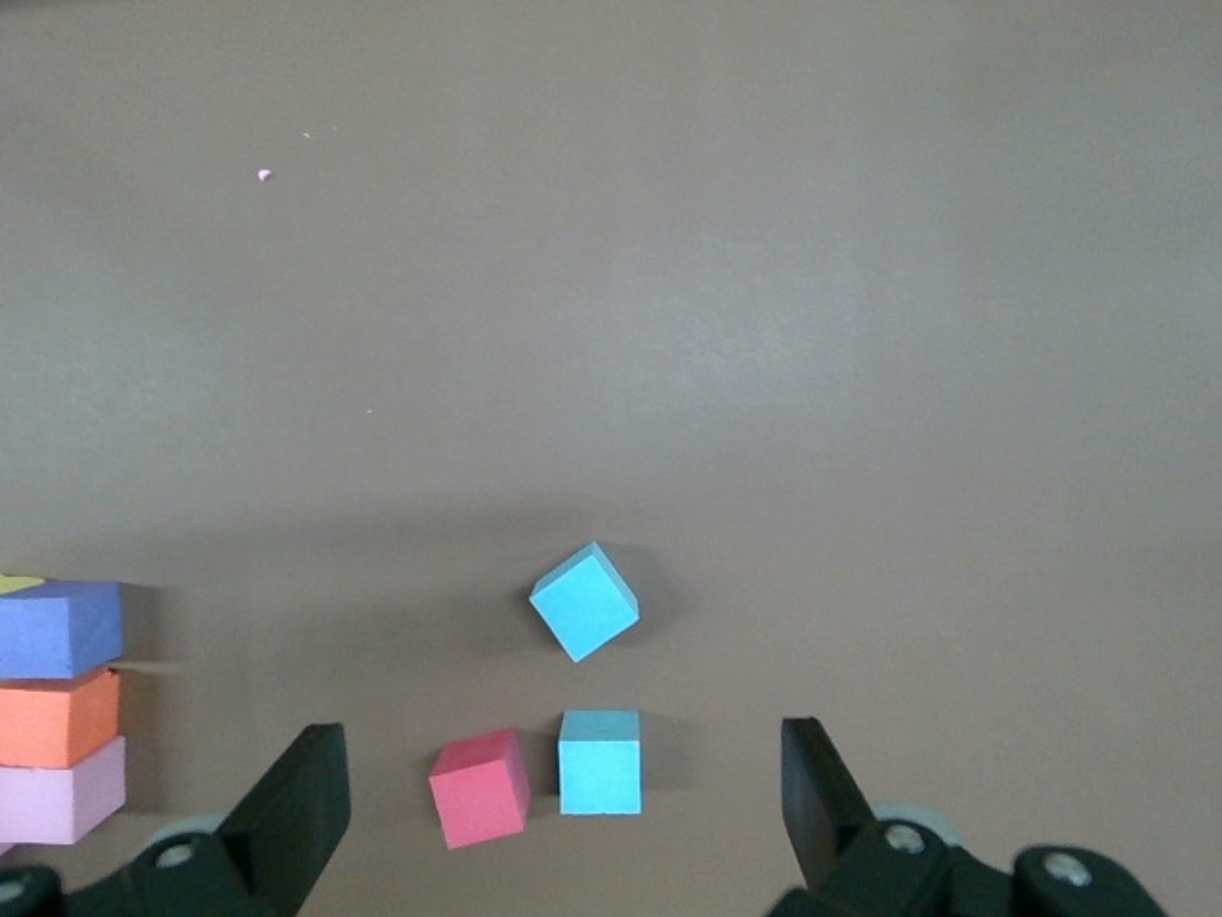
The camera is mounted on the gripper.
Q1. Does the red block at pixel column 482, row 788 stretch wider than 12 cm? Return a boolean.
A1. false

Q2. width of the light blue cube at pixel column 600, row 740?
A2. about 6.1 cm

